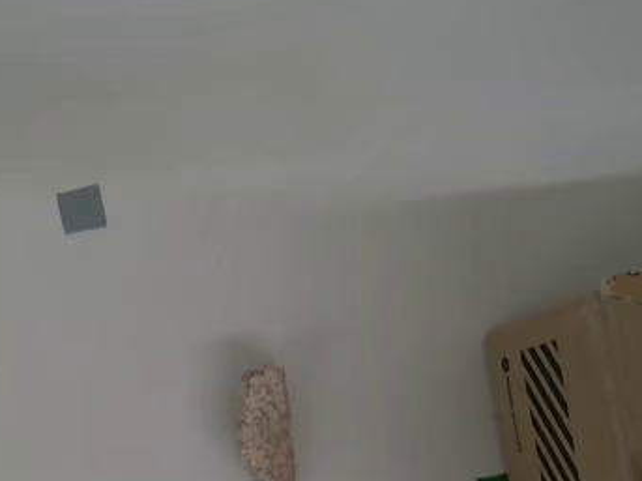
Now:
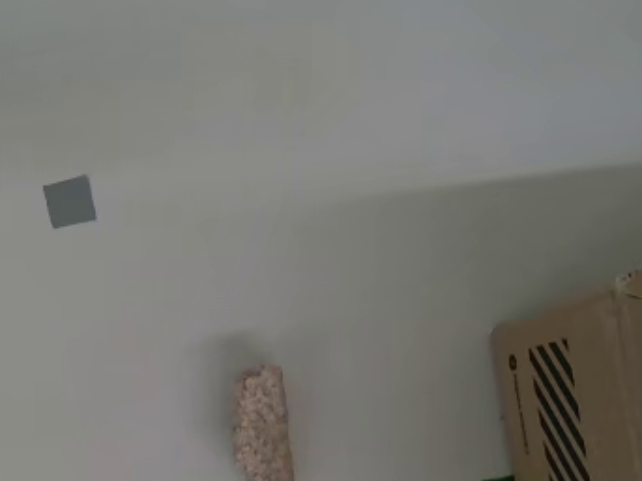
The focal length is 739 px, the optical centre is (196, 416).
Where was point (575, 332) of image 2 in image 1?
[563, 333]
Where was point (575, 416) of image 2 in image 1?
[565, 414]
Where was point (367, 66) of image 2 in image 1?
[366, 82]
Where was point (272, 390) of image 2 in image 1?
[275, 388]
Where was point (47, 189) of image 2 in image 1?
[60, 197]
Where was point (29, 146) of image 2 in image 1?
[42, 157]
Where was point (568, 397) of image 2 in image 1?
[558, 397]
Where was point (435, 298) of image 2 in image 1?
[431, 303]
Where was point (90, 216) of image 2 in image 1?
[100, 223]
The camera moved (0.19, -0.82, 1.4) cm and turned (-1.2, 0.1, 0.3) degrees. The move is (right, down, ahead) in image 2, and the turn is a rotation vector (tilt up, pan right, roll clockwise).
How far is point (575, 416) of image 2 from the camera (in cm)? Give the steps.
In image 1: (565, 414)
Lens distortion: small
Without the rotation = (565, 414) rotated by (1.2, -0.1, -0.3) degrees = (563, 397)
Disparity in y = 397 − 416 = -19 px
Pixels from centre = 397 − 416 = -19 px
Depth = (focal length × move down − pixels from centre × move ahead) ÷ disparity = (739 × (-0.82) − (-19) × 1.4) ÷ (-19) = (-605.98 − (-26.6)) ÷ (-19) = -579.38 ÷ (-19) = 30.5 cm
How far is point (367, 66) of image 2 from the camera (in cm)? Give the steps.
In image 1: (366, 82)
Lens distortion: small
Without the rotation = (366, 82) rotated by (1.2, -0.1, -0.3) degrees = (364, 62)
Disparity in y = 62 − 66 = -4 px, too small to triangulate
Estimated depth ≈ 37.3 cm
